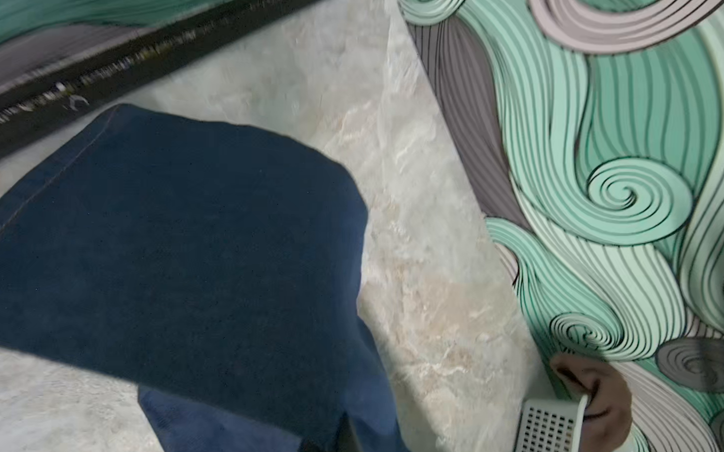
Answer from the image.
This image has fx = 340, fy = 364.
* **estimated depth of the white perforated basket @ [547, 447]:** 598 millimeters
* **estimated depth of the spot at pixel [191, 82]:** 284 millimeters
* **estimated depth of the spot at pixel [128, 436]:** 241 millimeters
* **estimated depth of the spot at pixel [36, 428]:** 205 millimeters
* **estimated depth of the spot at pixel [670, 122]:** 431 millimeters
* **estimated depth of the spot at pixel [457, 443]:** 525 millimeters
